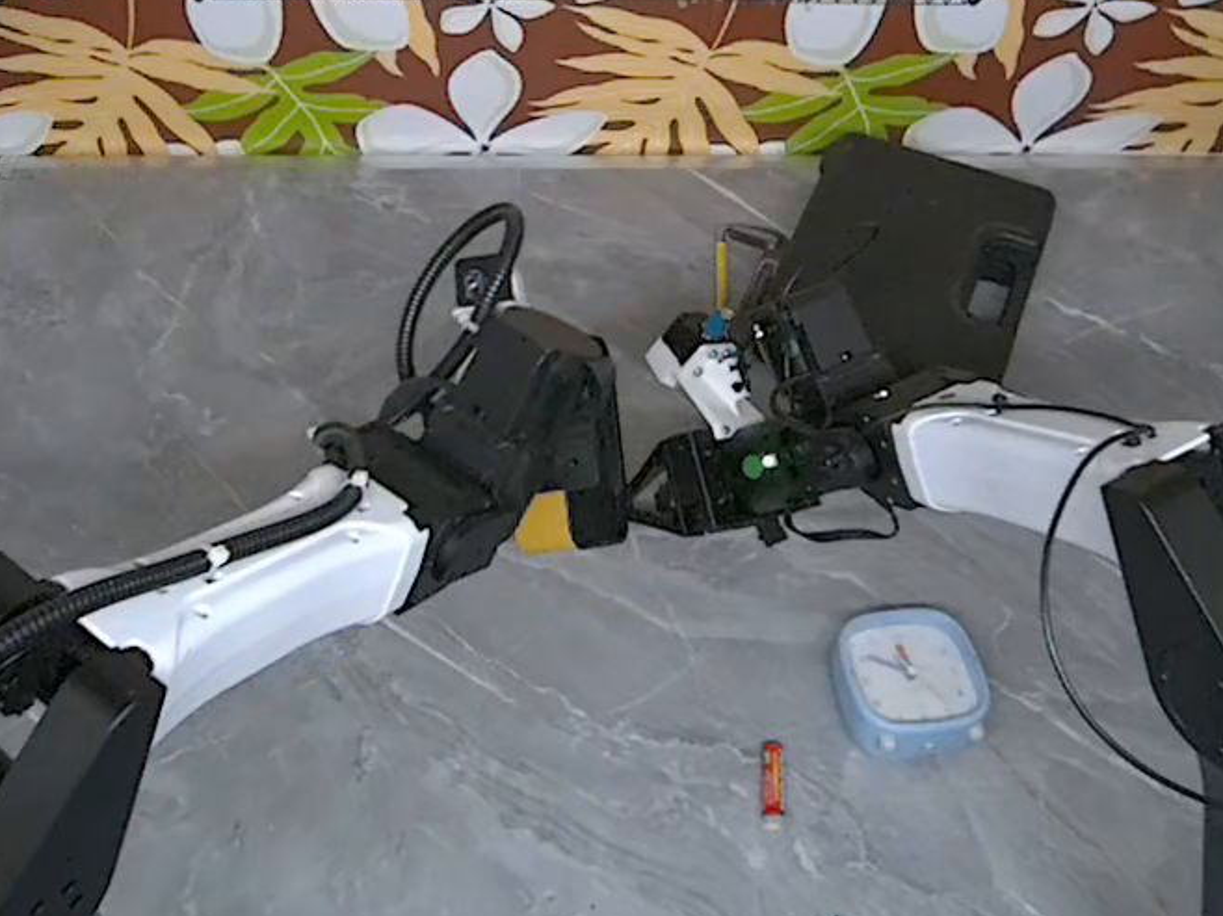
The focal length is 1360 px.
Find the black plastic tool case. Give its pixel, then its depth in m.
(904, 261), 1.085 m
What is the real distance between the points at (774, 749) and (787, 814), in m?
0.04
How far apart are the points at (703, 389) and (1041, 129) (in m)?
0.52
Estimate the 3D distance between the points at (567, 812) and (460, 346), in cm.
34.9
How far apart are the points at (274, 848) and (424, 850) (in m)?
0.10
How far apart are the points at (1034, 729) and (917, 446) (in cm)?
30.4
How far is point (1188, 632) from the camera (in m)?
0.54
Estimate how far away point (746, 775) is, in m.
0.89
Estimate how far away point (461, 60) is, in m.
1.19
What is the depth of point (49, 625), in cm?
46.3
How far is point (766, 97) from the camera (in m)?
1.21
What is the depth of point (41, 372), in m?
1.09
